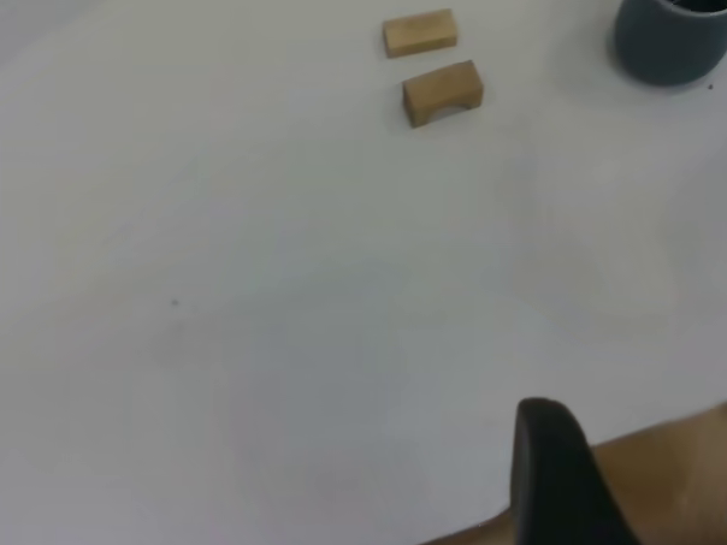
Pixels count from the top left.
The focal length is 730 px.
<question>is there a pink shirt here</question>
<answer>no</answer>
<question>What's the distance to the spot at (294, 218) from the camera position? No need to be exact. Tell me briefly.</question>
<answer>Roughly 611 mm from the viewpoint.</answer>
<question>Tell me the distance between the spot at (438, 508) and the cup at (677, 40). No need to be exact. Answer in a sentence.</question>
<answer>The distance is about 402 mm.</answer>
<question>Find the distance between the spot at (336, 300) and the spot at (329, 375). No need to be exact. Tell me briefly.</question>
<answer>About 62 mm, straight-line.</answer>
